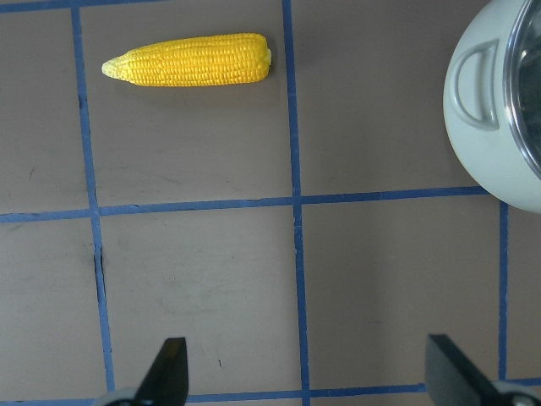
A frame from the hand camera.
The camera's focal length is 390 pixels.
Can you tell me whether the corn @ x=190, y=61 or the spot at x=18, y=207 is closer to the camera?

the corn @ x=190, y=61

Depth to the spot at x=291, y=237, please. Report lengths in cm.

46.4 centimetres

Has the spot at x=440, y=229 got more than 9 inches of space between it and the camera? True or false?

true

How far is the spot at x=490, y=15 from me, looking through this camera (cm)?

35.3 centimetres

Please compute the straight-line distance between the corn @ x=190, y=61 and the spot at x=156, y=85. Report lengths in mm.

53 millimetres

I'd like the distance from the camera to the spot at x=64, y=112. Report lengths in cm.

45.5 centimetres

